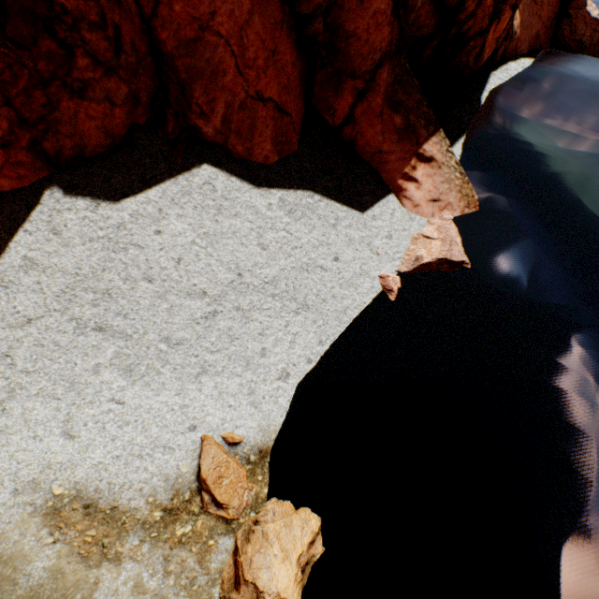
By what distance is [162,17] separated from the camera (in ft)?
24.4

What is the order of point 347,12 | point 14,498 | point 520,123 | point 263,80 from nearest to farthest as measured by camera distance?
1. point 14,498
2. point 263,80
3. point 347,12
4. point 520,123

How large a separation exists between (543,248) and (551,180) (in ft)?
15.1

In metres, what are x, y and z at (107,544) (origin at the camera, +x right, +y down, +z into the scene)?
(-3.47, 4.41, 5.40)

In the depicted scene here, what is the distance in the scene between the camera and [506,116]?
15.8 m

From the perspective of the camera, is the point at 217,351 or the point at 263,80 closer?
the point at 217,351

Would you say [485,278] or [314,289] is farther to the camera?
[485,278]

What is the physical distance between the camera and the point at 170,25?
7562 millimetres

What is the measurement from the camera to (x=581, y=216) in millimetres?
12398

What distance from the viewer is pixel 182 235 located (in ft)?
25.5

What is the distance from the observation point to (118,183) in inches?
299

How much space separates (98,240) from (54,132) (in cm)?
259

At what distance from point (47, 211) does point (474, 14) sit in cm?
1950

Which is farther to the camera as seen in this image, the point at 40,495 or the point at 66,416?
the point at 66,416

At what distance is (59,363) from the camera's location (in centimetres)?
634

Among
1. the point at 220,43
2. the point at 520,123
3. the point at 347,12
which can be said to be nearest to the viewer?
the point at 220,43

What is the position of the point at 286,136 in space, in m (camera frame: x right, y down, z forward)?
(-0.40, -5.15, 9.45)

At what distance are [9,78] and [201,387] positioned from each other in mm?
7875

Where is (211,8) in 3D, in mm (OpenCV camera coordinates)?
(-2259, -7501, 7730)

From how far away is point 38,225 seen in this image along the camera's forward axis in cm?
700

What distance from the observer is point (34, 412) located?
5.93 m

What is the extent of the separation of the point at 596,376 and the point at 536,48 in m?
24.1

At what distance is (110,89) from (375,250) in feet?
27.6
